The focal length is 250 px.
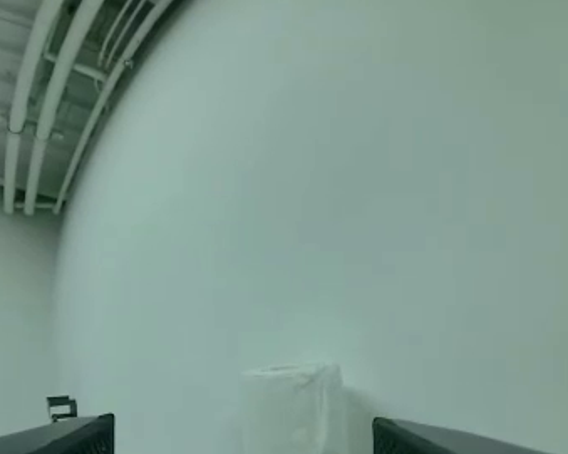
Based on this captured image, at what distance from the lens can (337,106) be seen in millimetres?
266

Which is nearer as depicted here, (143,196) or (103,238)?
(143,196)

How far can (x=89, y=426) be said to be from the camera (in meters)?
0.042

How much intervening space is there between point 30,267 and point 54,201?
552mm

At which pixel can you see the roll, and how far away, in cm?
[297, 453], 9.9 cm

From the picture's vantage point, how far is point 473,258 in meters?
0.155

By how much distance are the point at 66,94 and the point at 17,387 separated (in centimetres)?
191.7

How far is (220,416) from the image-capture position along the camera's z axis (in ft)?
0.724

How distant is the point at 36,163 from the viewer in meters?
1.173

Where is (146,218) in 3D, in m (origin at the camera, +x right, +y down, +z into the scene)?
(-0.274, -0.028, 0.477)

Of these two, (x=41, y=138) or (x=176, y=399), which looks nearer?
(x=176, y=399)

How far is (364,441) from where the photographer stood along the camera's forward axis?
0.143m

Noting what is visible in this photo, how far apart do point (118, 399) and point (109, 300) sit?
0.794 ft

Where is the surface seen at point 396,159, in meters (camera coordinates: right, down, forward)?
(0.091, -0.057, 0.211)

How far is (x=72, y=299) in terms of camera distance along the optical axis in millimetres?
809

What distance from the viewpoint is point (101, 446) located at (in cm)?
4.2

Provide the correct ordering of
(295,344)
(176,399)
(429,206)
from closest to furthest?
1. (429,206)
2. (295,344)
3. (176,399)

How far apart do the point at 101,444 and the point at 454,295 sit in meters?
0.201
